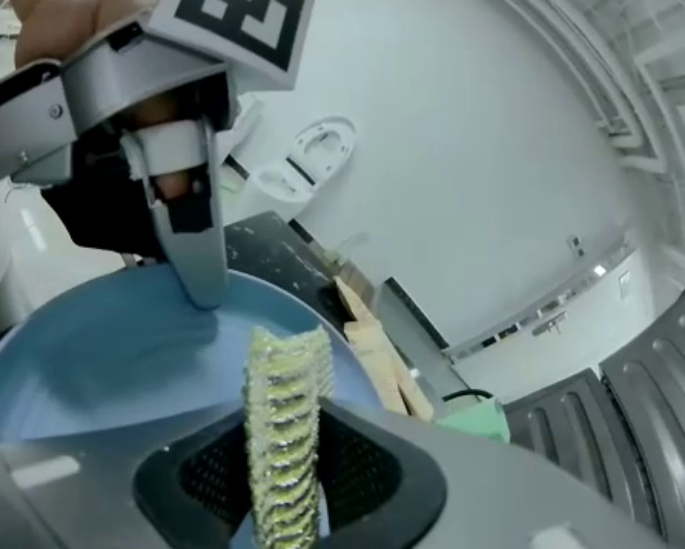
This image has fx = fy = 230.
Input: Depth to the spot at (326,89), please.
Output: 146.6 cm.
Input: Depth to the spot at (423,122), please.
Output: 148.3 cm.
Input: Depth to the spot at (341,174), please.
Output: 170.3 cm.
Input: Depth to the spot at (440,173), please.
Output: 160.3 cm.
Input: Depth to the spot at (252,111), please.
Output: 152.3 cm.
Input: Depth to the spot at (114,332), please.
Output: 8.9 cm.
